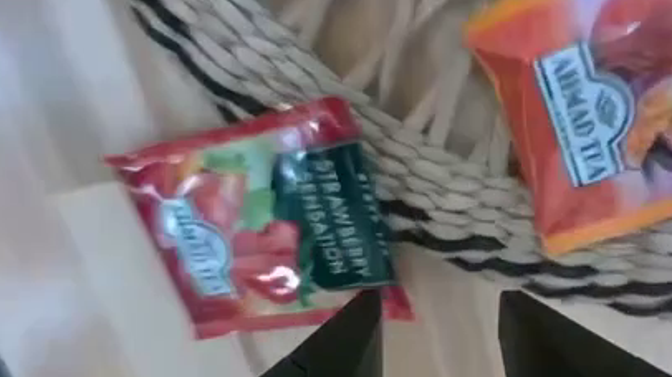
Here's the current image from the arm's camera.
You're looking through the wrist camera. How would you move to aim straight at the red strawberry sachet in millimetres? Tell me briefly.
50 mm left and 10 mm up.
From this vantage point, how far off is the red strawberry sachet in millimetres? Tell me briefly.
I'd estimate 149 mm.
